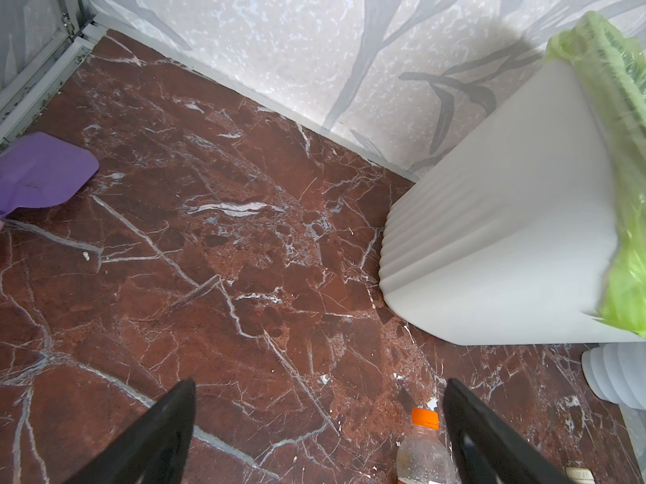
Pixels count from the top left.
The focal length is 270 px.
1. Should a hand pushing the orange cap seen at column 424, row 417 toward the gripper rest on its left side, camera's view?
no
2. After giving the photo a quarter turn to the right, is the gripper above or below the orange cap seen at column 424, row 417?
above
